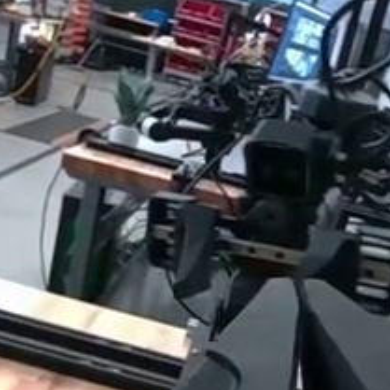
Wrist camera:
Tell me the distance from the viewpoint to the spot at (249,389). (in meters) 0.065
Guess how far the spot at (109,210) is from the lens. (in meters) 2.129
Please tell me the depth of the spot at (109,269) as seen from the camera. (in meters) 2.373
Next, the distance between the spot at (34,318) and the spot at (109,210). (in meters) 1.319
